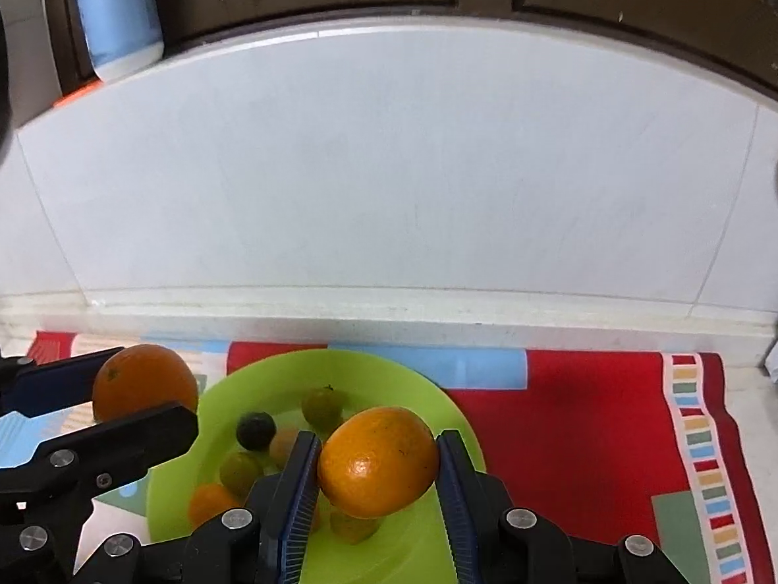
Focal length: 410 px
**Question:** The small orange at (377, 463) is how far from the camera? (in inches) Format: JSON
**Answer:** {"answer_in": 4.0}

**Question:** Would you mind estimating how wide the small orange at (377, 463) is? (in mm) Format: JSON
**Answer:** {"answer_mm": 34}

